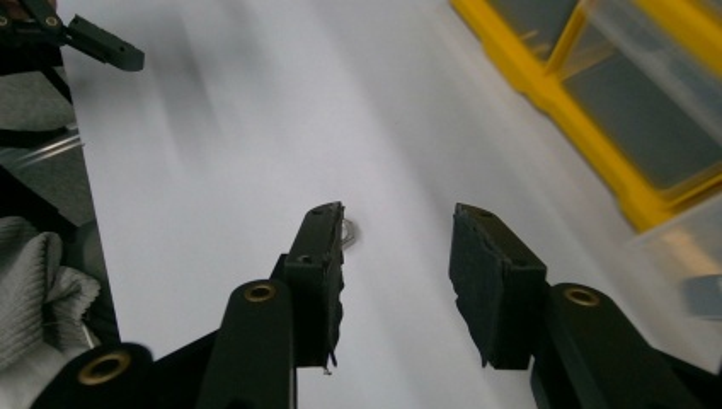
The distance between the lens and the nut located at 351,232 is 10 inches.
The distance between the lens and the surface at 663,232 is 9 inches.
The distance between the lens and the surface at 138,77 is 14 inches.
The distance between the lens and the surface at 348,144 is 12 inches.
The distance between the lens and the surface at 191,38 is 14 inches.
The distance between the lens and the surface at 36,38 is 9 inches.
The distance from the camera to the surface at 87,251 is 15 inches.
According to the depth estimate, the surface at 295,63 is 13 inches from the camera.
